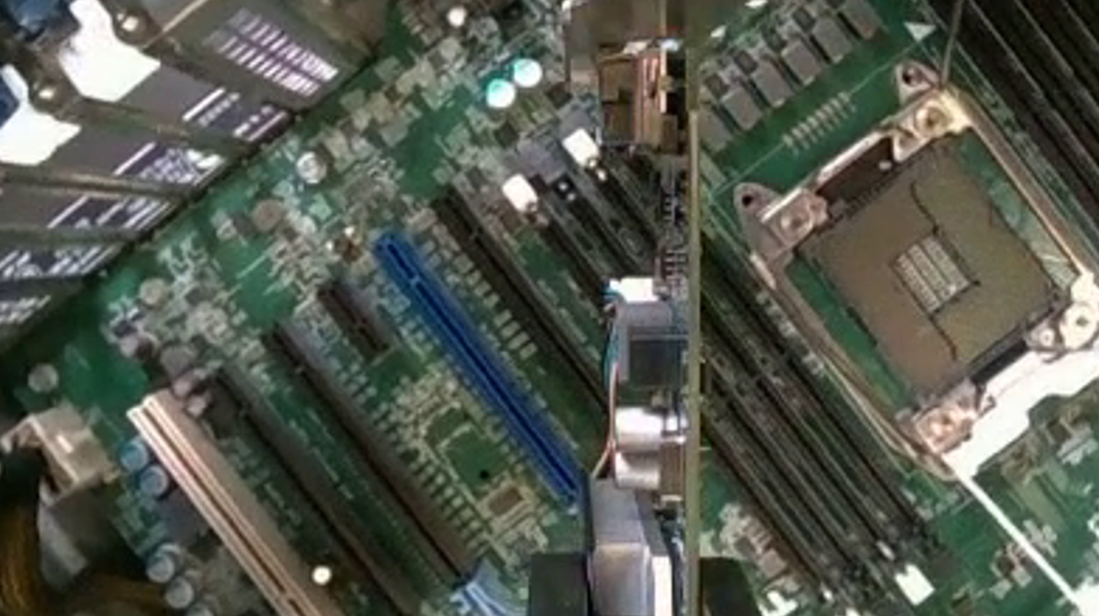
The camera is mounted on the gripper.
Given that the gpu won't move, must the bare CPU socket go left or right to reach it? left
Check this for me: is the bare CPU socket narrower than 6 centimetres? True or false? True
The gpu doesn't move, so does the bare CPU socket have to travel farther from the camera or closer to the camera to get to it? closer
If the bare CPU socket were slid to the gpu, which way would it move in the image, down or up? down
